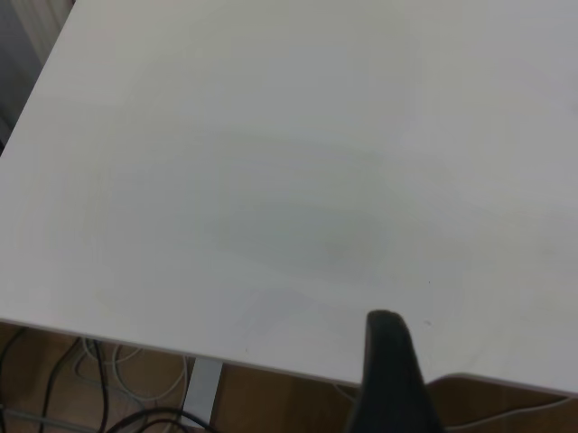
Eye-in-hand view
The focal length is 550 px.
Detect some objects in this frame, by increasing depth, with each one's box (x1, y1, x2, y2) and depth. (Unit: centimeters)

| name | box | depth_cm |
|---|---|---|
| black cable | [107, 407, 219, 433] | 115.2 |
| black cable | [38, 337, 80, 433] | 120.0 |

